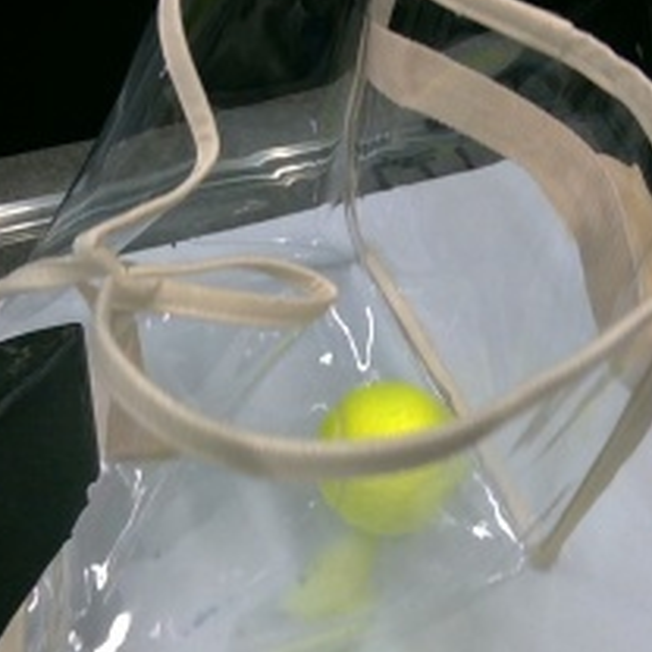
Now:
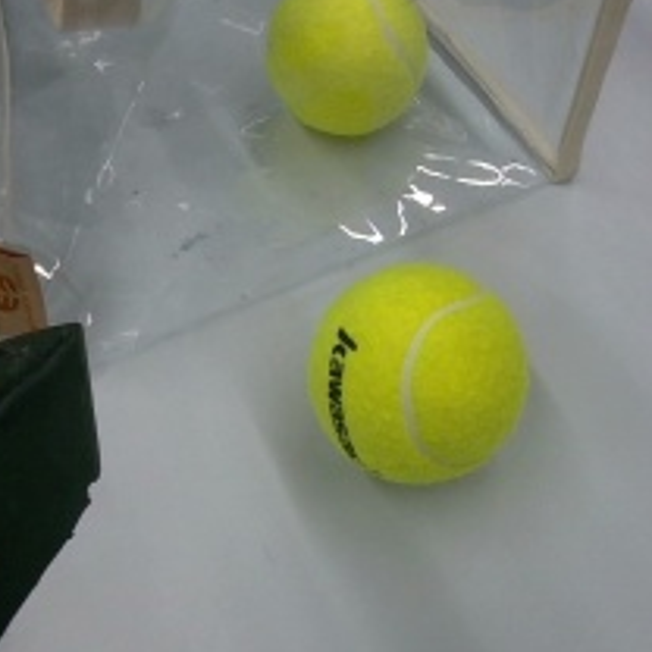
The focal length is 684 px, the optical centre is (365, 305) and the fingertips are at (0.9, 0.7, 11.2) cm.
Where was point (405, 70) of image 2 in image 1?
[434, 472]
